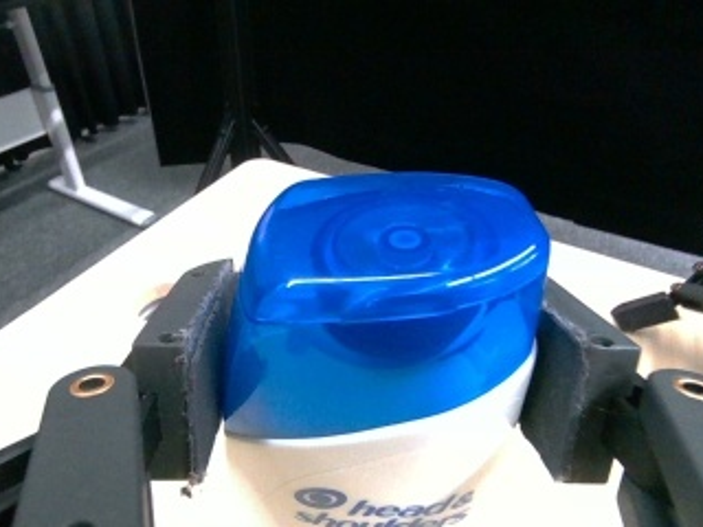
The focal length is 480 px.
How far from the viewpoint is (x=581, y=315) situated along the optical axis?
83 millimetres

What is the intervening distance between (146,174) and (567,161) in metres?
1.44

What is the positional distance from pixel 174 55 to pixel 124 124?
0.91m

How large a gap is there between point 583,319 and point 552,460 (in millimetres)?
24

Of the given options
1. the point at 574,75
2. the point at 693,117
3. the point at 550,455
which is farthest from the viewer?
the point at 574,75

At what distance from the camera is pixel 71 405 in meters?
0.06

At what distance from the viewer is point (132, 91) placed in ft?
6.77

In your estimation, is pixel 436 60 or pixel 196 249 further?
pixel 436 60

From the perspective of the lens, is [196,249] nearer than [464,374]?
No

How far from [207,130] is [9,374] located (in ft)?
4.11

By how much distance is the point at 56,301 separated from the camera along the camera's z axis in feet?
1.22

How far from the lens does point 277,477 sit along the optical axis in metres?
0.08

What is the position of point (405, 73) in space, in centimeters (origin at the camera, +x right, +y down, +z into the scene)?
(10.9, -39.3, 99.6)

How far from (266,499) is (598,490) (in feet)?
0.89

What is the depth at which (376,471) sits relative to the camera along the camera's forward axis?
3.06 inches

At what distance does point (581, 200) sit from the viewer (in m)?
0.92

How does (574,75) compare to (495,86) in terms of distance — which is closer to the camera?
(574,75)

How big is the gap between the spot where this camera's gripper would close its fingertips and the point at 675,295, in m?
0.34

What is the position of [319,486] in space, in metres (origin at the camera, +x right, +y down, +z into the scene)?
(-0.005, 0.037, 0.080)

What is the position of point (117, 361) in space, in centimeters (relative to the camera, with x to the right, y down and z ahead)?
(-16.8, 7.0, 33.0)

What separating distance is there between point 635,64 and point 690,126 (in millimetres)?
128

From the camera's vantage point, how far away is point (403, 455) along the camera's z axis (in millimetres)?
76

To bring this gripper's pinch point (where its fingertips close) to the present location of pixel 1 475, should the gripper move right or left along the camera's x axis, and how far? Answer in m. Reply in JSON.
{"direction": "left", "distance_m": 0.048}

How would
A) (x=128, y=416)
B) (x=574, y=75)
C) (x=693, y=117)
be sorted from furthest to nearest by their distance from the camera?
1. (x=574, y=75)
2. (x=693, y=117)
3. (x=128, y=416)

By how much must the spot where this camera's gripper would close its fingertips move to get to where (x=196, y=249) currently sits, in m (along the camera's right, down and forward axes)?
(-0.145, -0.021, 0.318)

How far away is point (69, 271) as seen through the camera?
130.8 cm

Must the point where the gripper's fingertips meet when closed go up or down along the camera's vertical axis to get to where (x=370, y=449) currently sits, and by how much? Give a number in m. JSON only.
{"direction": "down", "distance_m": 0.022}
